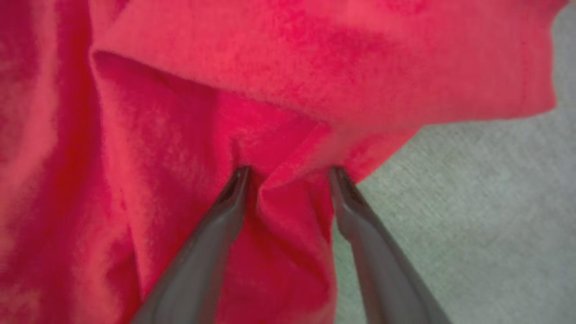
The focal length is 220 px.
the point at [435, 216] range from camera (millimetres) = 87
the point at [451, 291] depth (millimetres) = 95
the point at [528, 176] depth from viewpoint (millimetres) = 82
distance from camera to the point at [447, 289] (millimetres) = 95
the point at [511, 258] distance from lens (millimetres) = 93
